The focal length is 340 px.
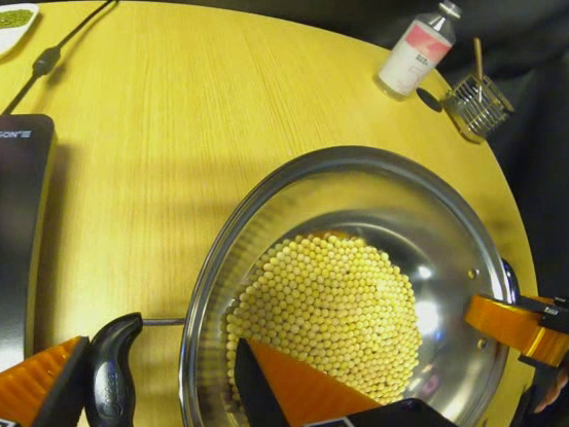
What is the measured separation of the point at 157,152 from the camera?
23.8 cm

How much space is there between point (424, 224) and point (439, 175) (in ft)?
0.63

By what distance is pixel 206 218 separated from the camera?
9.08 inches

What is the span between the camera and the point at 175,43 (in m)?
0.31

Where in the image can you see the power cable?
(48, 57)

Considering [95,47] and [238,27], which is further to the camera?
[238,27]

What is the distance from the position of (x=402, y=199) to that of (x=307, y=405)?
170 mm

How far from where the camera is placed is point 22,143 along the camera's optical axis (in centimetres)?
14.3

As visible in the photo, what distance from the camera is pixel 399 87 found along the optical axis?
1.310 feet

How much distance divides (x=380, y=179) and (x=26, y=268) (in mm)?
213

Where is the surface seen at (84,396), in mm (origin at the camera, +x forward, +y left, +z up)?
(96, 73, -87)

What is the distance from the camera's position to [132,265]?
19.3 cm

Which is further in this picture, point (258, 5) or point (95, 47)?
point (258, 5)

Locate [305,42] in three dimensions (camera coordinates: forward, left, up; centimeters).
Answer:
(40.9, -4.9, 26.6)

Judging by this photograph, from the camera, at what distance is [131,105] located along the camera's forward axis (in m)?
0.25

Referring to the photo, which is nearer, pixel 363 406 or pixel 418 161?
pixel 363 406

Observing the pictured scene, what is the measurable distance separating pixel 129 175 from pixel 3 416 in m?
0.20

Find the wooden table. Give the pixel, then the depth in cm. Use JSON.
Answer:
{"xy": [167, 134], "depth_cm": 25.0}

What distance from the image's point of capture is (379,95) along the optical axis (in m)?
0.41
